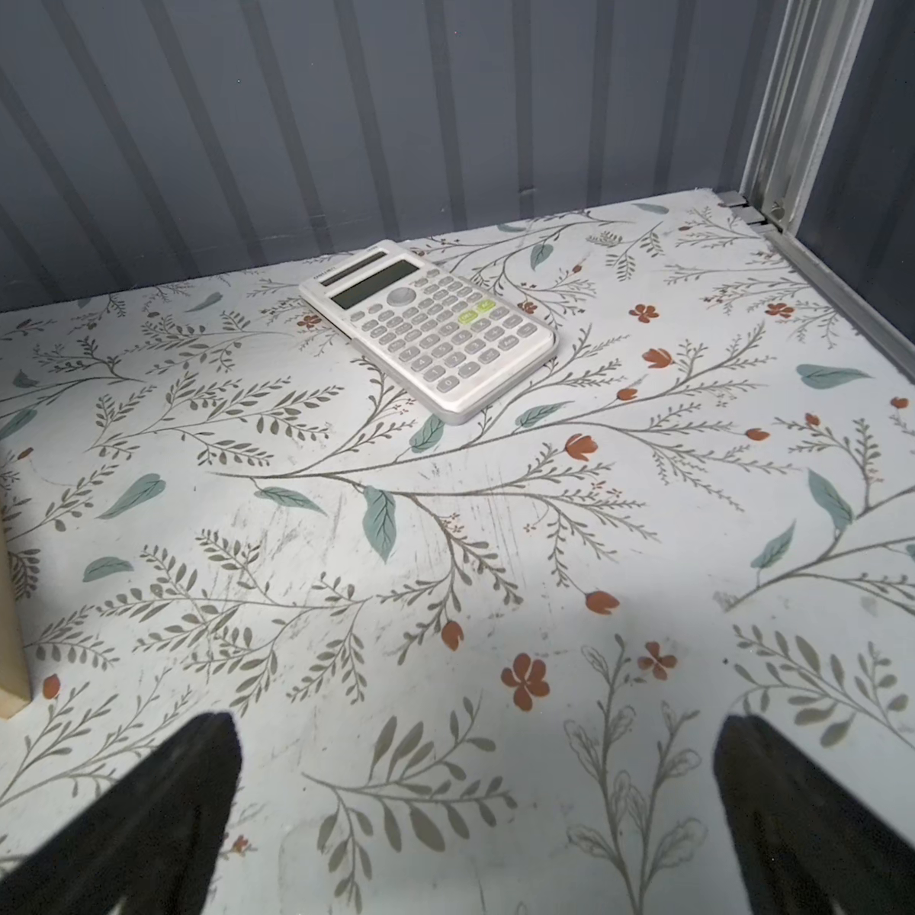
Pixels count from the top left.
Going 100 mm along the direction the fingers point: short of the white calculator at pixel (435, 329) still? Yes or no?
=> yes
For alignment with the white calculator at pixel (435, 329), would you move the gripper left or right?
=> left
